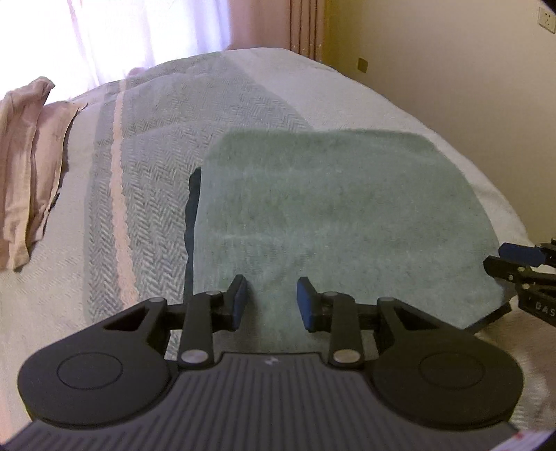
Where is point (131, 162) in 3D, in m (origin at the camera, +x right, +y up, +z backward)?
(-0.208, 0.091, -0.321)

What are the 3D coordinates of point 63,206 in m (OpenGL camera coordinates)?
(-0.316, 0.029, -0.285)

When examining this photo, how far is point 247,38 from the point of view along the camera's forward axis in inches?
42.94

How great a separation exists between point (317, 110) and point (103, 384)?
0.385 m

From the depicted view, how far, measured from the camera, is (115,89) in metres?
0.582

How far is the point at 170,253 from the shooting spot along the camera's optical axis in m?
0.222

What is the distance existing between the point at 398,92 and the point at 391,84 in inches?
2.74

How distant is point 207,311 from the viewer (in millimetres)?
88

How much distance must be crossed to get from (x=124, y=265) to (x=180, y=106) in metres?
0.323

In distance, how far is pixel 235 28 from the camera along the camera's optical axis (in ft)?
3.334

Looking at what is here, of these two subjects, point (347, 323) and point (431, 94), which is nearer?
point (347, 323)

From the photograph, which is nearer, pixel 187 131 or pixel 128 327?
pixel 128 327

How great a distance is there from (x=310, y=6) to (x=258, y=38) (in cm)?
38.1

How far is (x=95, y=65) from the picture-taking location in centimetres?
82.2

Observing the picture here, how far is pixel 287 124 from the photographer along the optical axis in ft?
1.089

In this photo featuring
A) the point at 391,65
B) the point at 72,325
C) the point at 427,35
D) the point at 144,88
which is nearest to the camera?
the point at 72,325

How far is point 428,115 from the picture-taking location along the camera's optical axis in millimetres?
1106

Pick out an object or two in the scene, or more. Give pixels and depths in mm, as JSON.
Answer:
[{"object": "cream wall", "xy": [452, 69], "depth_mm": 825}]
